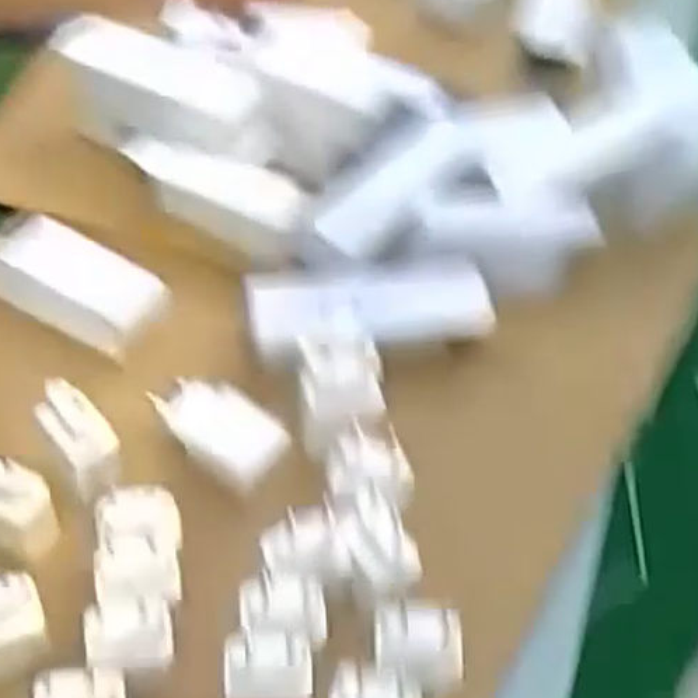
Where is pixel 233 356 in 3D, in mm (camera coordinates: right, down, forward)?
(-72, 5, 634)

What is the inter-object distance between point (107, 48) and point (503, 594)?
1.379ft

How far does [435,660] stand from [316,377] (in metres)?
0.17

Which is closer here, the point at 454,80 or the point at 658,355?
the point at 658,355

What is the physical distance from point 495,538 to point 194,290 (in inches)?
9.42

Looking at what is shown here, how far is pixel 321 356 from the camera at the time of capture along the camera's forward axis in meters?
0.55

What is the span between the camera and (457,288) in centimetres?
59.8

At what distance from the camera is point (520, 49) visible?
2.481 ft

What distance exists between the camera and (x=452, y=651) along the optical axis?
45.2 cm

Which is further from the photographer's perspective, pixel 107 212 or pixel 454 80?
pixel 454 80

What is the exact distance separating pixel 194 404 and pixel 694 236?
355mm

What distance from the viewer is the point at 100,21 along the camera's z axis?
0.68m

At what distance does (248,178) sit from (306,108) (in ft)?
0.20

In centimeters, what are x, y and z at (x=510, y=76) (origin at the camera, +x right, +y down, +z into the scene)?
(11.2, -18.9, 76.4)

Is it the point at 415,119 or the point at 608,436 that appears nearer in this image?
the point at 608,436

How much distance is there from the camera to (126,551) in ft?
1.49

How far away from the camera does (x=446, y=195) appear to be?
0.64 m

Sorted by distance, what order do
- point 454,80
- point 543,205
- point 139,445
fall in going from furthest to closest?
1. point 454,80
2. point 543,205
3. point 139,445

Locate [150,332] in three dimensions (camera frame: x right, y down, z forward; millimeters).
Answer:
(-122, -9, 633)

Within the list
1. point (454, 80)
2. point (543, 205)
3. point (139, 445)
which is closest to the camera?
point (139, 445)

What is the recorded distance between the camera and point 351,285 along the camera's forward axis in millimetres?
600

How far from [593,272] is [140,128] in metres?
0.30

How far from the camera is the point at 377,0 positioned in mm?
813
